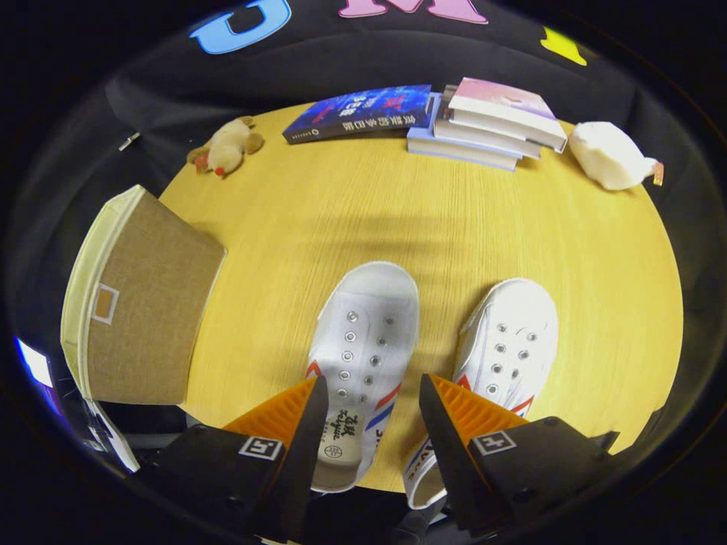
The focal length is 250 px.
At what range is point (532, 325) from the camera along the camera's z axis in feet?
0.509

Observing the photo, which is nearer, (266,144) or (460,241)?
(460,241)

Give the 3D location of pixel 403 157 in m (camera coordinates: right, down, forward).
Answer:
(0.058, -0.200, 0.334)

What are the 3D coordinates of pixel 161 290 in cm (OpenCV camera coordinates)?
(-23.6, 2.0, 21.9)

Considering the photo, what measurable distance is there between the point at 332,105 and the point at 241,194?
272 millimetres

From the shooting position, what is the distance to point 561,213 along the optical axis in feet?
0.788

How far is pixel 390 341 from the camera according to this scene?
18.3cm

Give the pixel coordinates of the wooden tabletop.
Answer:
[413, 219]

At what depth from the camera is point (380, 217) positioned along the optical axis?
0.290m

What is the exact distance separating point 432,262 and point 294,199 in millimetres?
221

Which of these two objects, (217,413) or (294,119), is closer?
(217,413)

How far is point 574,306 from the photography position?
19.1cm

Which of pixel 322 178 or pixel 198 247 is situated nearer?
pixel 198 247

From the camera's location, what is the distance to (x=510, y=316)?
164 mm

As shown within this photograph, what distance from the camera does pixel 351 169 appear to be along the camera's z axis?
342 millimetres

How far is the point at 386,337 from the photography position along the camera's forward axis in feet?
0.604

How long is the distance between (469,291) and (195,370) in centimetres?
36.6

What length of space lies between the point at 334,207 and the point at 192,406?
1.255 ft
